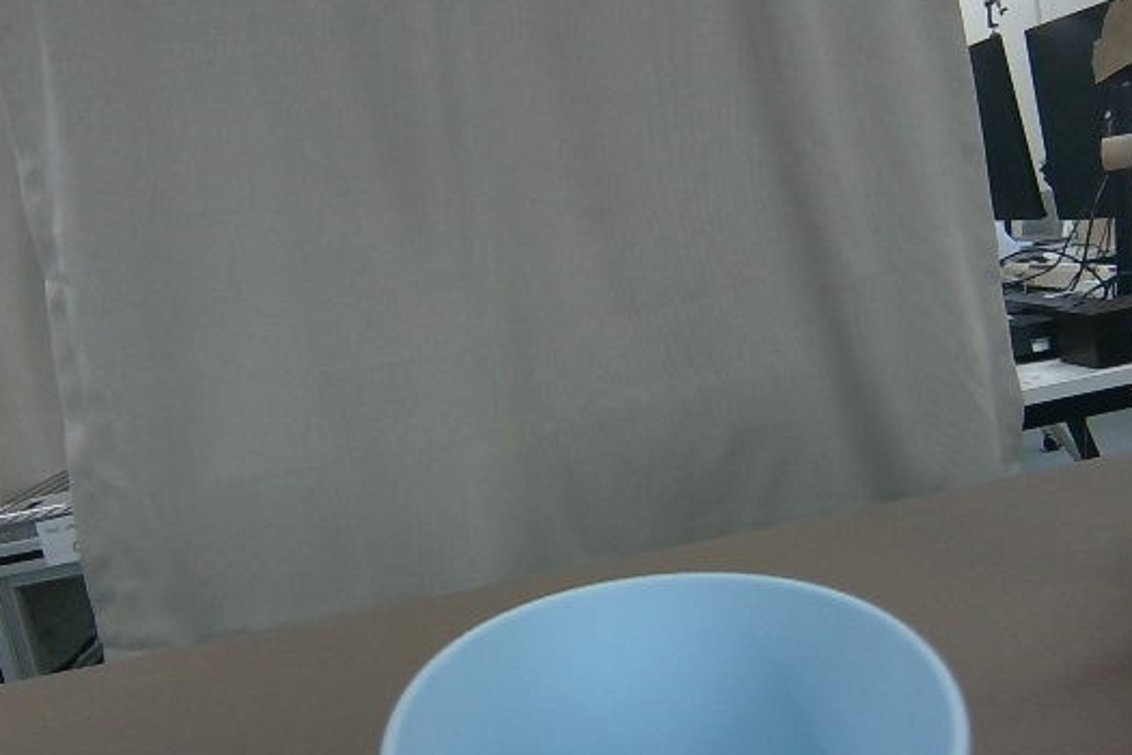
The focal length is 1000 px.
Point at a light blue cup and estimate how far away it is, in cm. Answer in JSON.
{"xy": [658, 728], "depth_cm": 17.4}
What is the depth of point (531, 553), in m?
1.117
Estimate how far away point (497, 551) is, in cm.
110.8
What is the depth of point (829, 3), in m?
1.077
